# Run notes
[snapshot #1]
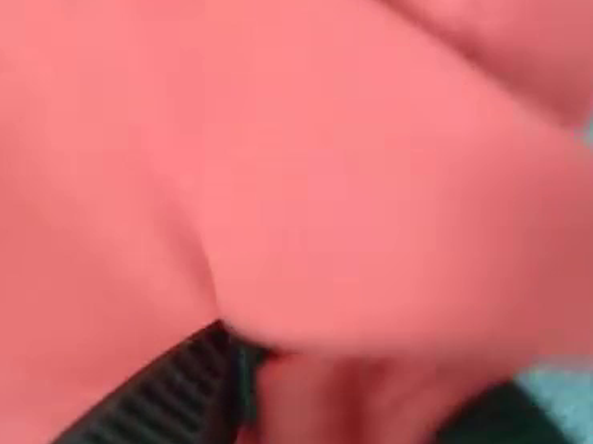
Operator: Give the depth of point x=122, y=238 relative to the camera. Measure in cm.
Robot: 13.9
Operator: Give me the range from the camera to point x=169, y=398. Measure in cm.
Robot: 10.5
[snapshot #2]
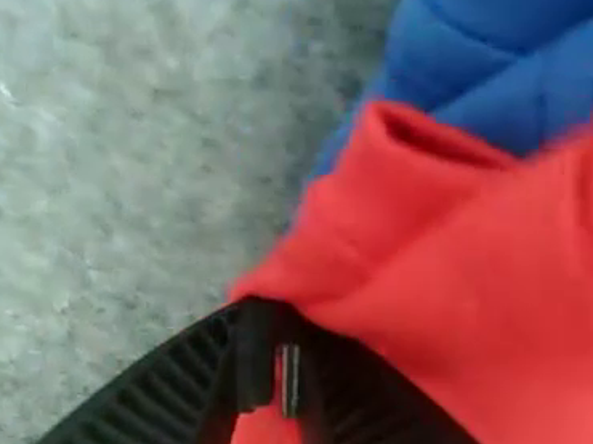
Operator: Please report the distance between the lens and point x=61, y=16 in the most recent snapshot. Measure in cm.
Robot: 11.2
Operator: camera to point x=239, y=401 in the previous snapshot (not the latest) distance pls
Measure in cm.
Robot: 12.3
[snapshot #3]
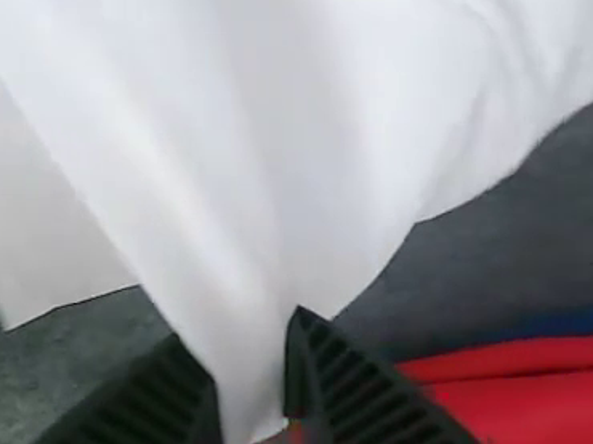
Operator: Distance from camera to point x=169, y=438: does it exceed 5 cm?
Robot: Yes
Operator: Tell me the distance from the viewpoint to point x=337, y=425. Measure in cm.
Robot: 10.1
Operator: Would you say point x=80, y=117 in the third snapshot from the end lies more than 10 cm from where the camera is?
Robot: Yes
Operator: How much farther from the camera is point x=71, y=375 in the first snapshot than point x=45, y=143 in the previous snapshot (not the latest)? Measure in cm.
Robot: 2.5
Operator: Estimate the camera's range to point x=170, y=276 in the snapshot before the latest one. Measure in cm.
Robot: 13.6
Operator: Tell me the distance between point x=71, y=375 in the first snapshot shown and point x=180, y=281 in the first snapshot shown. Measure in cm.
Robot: 3.1
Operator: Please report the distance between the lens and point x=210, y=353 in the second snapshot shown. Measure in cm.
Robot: 11.5
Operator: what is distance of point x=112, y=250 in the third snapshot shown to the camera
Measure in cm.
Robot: 24.6
